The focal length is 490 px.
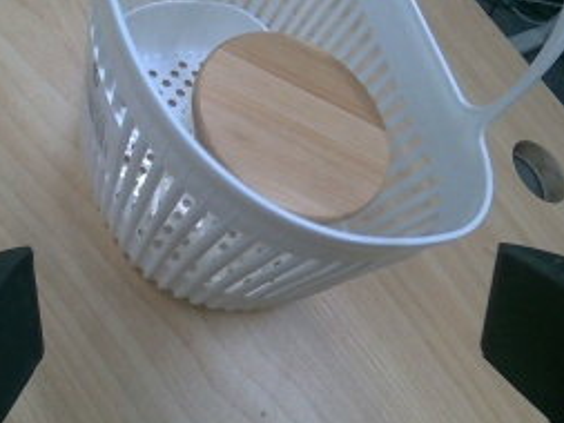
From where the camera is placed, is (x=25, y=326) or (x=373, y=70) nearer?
(x=25, y=326)

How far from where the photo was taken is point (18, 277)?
7.5cm

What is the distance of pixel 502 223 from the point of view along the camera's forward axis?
0.326 metres

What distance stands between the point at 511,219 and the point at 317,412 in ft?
0.637

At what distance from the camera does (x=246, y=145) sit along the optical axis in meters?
0.139

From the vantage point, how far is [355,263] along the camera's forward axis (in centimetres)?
14.0

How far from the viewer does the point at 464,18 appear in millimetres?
408

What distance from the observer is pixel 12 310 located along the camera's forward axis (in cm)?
7.3

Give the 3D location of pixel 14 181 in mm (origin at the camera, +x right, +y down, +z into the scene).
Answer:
(-111, -13, 188)

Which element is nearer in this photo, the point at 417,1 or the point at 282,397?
the point at 282,397

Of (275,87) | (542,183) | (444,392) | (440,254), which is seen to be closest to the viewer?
(275,87)

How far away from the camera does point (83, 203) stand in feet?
0.652

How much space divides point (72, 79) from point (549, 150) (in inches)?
13.25

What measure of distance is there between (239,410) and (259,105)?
125mm

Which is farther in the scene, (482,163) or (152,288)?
(152,288)

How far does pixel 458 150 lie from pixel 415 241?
0.054m

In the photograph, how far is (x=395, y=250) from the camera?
5.28 inches

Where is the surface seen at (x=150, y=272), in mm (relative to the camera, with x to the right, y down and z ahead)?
(-52, 24, 185)

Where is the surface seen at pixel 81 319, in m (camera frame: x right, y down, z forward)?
(-0.079, 0.042, 0.180)

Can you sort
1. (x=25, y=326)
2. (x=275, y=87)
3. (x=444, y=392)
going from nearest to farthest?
(x=25, y=326), (x=275, y=87), (x=444, y=392)

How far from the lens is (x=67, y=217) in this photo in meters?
0.193

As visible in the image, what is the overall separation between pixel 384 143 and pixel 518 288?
0.285 ft
